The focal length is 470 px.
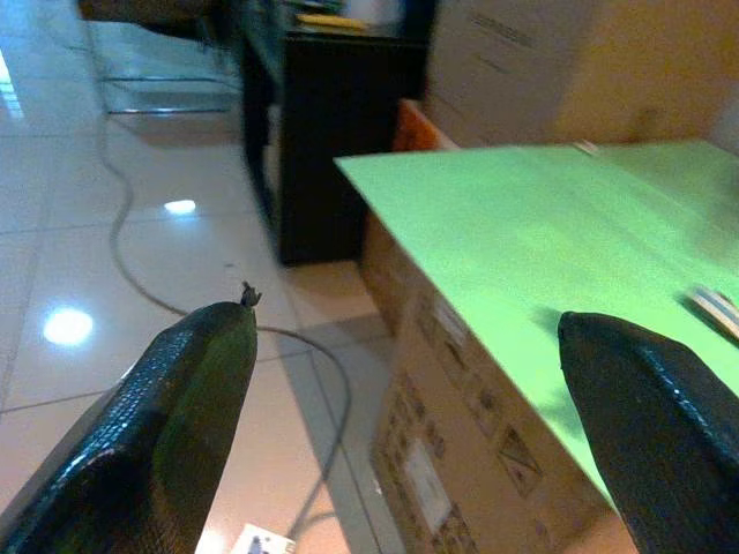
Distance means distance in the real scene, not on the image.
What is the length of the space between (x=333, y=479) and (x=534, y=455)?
465 millimetres

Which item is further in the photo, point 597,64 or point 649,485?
point 597,64

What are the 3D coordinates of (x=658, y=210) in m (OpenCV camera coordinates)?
(0.299, -0.071, 0.492)

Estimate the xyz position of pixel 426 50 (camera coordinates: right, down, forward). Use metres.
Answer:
(0.094, -0.418, 0.855)

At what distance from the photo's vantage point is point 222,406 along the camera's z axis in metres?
0.080

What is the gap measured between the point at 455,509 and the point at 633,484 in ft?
1.719

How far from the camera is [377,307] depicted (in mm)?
1061

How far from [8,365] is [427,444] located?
0.751 meters

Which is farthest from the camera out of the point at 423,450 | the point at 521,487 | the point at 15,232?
the point at 15,232

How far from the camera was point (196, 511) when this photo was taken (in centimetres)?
7.3

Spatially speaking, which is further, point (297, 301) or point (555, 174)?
point (297, 301)

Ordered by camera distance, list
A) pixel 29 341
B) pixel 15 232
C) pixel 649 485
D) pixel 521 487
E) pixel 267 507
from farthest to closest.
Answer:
pixel 15 232, pixel 29 341, pixel 267 507, pixel 521 487, pixel 649 485

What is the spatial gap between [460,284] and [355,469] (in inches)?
21.74

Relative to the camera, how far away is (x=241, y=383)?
0.302ft

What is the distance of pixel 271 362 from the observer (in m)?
0.905

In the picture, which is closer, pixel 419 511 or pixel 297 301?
pixel 419 511

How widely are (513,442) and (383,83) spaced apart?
27.25 inches

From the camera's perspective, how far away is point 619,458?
3.07 inches

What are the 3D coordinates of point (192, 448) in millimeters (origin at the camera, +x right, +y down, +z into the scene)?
(-27, 25, 69)

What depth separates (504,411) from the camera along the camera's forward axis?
41.9 centimetres

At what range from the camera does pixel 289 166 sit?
915 mm

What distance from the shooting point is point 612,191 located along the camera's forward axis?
512 millimetres

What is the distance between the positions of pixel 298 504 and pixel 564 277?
0.572 meters
